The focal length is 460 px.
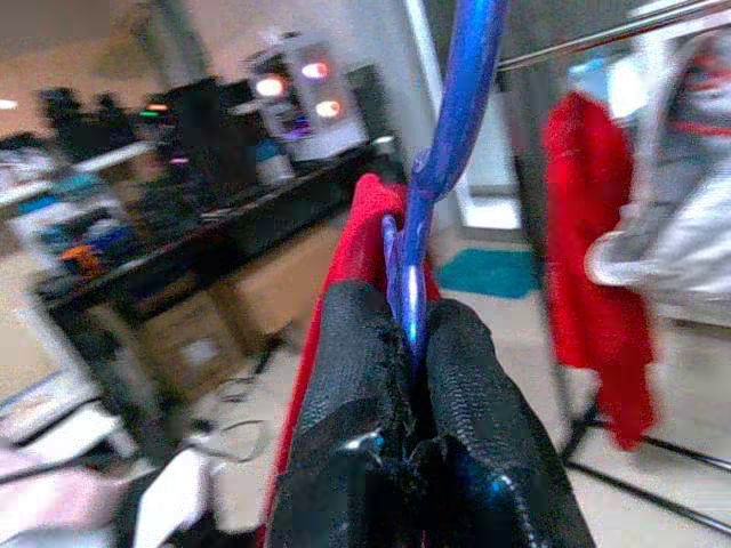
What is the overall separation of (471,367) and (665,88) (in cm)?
69.3

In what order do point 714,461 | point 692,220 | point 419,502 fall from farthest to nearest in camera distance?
point 714,461 > point 692,220 > point 419,502

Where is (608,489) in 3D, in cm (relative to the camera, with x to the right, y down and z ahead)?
(47.8, 43.0, 89.1)

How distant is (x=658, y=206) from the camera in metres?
0.66

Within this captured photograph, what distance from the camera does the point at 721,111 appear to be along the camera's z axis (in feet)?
1.78

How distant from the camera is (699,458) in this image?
34.41 inches

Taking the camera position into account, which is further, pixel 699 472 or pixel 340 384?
pixel 699 472

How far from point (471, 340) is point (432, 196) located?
2.4cm

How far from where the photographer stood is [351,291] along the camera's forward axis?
0.266 feet

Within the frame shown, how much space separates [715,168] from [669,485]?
60.3 centimetres

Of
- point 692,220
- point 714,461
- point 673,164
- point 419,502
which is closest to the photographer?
point 419,502

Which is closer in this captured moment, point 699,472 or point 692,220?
point 692,220

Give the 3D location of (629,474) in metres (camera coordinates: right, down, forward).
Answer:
(0.524, 0.404, 0.898)

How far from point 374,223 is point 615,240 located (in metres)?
0.62

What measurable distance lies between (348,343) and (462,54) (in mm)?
44

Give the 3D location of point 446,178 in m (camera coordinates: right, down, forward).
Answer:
(0.013, -0.014, 0.073)

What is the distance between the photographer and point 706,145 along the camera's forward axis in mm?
595

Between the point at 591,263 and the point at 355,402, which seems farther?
the point at 591,263

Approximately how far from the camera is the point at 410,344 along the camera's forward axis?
2.99 inches

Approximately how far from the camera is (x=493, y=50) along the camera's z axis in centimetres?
6.2

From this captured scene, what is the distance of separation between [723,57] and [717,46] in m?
0.02

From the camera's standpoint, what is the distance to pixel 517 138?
31.48 inches

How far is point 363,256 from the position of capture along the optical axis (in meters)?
0.12
